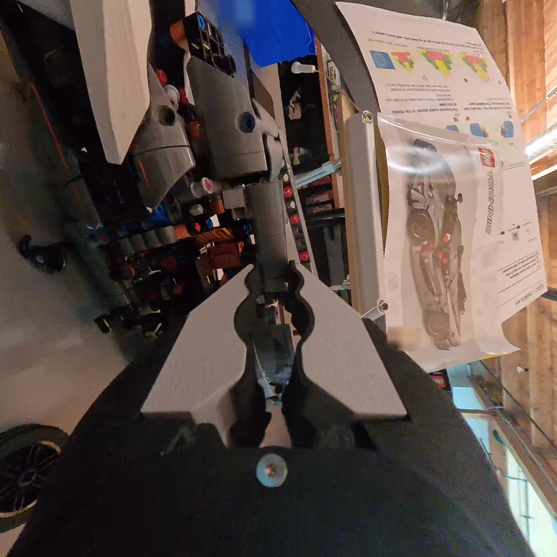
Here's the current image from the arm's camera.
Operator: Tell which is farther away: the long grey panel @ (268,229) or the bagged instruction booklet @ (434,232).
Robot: bagged instruction booklet
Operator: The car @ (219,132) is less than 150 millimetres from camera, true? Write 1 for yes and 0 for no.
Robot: 1
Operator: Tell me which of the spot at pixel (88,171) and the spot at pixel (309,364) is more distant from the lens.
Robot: spot at pixel (88,171)
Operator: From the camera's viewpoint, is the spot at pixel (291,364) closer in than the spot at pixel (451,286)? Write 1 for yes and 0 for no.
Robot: 1
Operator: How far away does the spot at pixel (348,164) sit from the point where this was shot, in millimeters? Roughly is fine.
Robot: 284
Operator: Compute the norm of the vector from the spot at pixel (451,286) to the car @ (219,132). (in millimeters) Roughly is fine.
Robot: 302
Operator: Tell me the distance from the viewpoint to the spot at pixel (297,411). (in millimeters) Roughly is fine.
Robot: 153
